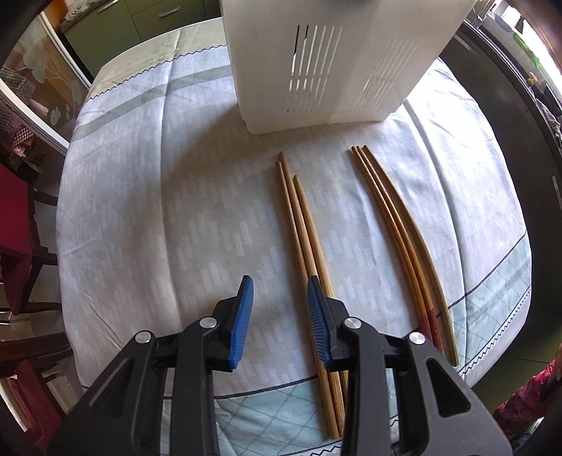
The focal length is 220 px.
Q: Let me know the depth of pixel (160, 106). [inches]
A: 6.4
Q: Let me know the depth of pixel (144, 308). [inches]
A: 5.1
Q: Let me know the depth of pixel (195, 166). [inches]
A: 5.9
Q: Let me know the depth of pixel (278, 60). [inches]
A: 3.4
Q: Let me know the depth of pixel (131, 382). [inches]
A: 1.6
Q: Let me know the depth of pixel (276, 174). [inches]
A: 6.0
